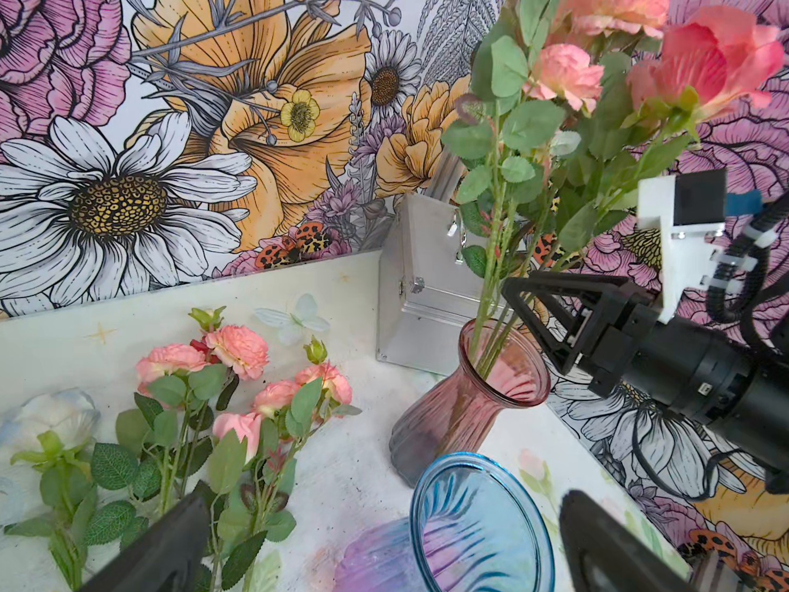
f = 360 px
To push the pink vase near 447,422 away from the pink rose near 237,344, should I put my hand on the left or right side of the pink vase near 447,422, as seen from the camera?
left
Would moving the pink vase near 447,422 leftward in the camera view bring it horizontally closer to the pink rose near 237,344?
yes
